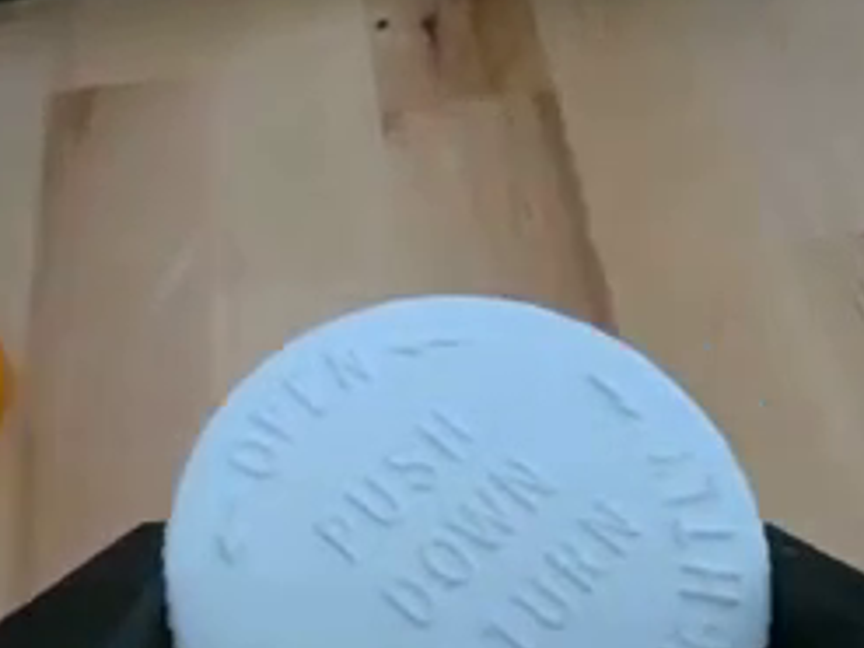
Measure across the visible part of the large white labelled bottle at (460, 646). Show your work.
Actual size: about 4.6 cm
Opposite edges: (176, 646), (764, 646)
Size in pixels = 764 - 176 = 588 px
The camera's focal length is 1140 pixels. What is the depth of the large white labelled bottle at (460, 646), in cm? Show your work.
Distance = focal length * actual size / size in pixels = 1140 * 4.6 / 588 = 8.9 cm
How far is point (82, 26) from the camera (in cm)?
33.4
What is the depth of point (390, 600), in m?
0.09
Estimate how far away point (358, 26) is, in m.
0.32
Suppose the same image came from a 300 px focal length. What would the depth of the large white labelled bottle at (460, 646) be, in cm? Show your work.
Distance = focal length * actual size / size in pixels = 300 * 4.6 / 588 = 2.3 cm
